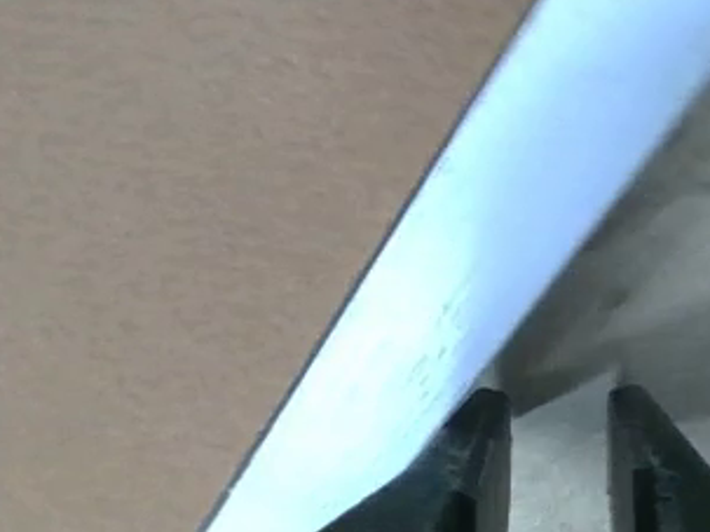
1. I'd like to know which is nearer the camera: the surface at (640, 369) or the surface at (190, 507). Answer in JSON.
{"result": "surface at (640, 369)"}
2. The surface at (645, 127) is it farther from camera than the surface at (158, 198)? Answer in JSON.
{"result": false}
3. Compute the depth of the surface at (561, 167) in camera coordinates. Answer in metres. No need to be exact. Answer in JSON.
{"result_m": 0.13}
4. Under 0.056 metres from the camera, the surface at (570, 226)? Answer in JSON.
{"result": false}
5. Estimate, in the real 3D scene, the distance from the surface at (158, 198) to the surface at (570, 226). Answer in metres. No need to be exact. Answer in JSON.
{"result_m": 0.06}
